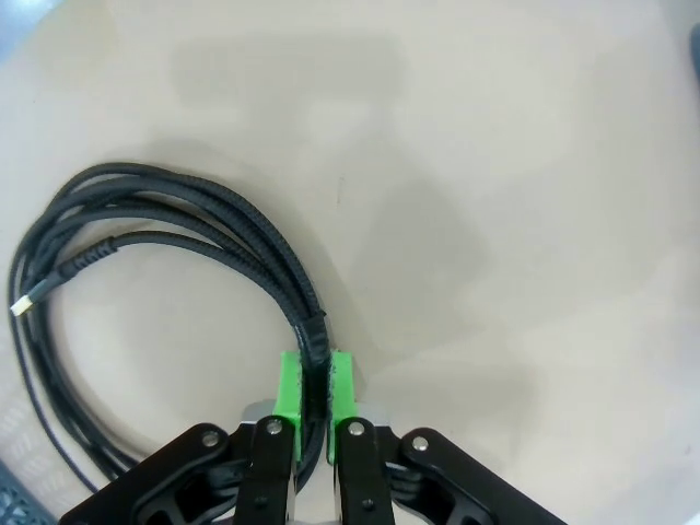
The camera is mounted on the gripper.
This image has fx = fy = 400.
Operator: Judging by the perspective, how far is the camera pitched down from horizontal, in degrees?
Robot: 72 degrees
